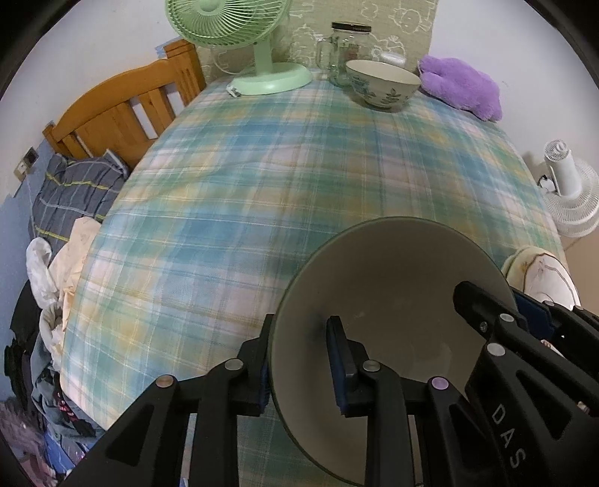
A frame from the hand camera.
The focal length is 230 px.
Farther one, the surface at x=146, y=184 or the surface at x=360, y=241? -> the surface at x=146, y=184
What's the distance from my viewpoint to the surface at x=347, y=110? Give it in cm. -> approx. 29.7 centimeters
i need the depth for the surface at x=203, y=173
Give it in cm. -> approx. 24.2 centimeters
What's the z-distance of the surface at x=330, y=82 from the camera? Give it in cm. -> approx. 35.0 centimeters
Distance between the surface at x=330, y=82 and the surface at x=146, y=184 please
Give it in cm. -> approx. 37.8 centimeters
what is distance of the surface at x=266, y=353 to the camera
Give it in cm. -> approx. 8.5 centimeters
distance camera the surface at x=202, y=120
Give it in cm. -> approx. 30.4 centimeters
How much distance lies between the surface at x=360, y=241 and the surface at x=347, y=110, point to point? Give it in cm. -> approx. 29.4 centimeters
